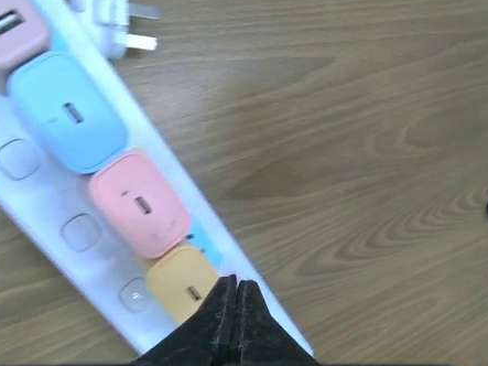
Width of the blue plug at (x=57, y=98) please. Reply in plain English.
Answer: Approximately 27 millimeters.
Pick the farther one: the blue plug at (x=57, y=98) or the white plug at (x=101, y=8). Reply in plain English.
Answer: It would be the white plug.
